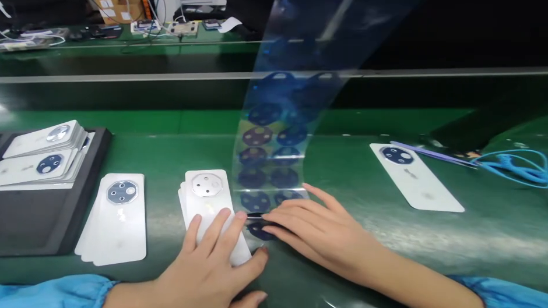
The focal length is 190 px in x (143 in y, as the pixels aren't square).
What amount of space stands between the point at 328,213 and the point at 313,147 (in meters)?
0.204

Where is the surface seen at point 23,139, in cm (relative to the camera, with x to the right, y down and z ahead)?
(-49.8, -3.7, 21.6)

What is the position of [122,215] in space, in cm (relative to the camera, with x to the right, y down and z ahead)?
(-23.0, 13.6, 23.7)

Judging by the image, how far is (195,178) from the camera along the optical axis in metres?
0.309

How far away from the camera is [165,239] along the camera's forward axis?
247 mm

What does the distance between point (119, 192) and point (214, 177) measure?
17.3 cm

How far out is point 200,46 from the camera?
70.3 centimetres

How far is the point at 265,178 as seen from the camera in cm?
36.0

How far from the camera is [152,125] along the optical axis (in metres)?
0.390

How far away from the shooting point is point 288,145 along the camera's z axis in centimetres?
35.6

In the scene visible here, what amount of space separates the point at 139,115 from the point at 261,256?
20.02 inches

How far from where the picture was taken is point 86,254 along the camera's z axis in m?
0.193

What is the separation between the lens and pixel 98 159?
0.844ft

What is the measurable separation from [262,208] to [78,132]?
15.44 inches

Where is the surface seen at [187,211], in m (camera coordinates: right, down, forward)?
(-0.131, 0.124, 0.277)

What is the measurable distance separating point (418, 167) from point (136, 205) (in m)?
0.528

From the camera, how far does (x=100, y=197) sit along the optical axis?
23.7cm

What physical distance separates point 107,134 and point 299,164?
396 mm
